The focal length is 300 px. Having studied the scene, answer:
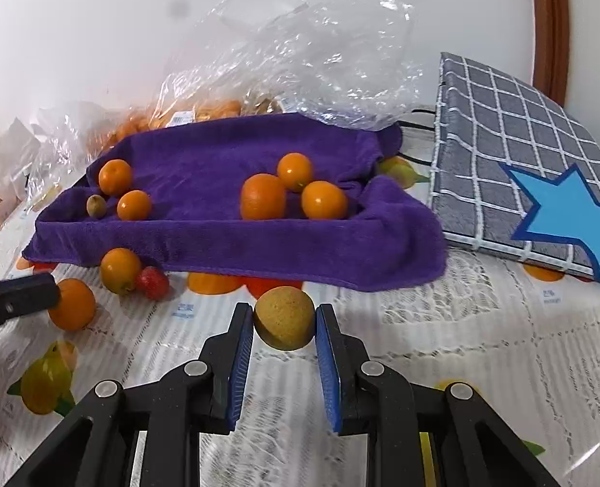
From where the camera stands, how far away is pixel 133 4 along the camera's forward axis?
351 mm

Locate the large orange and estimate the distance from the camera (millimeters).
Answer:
(72, 303), 156 millimeters

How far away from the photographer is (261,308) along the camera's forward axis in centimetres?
11.4

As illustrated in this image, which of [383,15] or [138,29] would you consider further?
[138,29]

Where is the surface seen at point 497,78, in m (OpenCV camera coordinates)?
(0.274, -0.221, 0.289)

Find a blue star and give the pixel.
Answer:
(538, 178)

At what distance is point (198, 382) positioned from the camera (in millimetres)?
70

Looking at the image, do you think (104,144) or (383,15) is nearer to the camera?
(383,15)

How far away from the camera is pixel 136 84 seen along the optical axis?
46.8 centimetres

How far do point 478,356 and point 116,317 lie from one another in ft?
0.758

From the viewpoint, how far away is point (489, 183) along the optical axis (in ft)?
0.700

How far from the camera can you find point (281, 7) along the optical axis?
0.372 metres

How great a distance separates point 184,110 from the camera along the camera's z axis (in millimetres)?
411

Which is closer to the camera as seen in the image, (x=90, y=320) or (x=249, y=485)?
(x=249, y=485)

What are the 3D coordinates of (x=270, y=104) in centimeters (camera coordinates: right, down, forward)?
(-3.7, -18.4, 36.0)

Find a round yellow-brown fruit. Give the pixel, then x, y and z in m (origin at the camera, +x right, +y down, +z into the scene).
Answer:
[284, 318], at (-0.006, 0.029, 0.110)

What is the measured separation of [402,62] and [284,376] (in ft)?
1.050

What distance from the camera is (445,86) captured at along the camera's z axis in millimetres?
294

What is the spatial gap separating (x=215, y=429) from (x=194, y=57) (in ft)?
1.655

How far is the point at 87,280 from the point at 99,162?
18.4cm
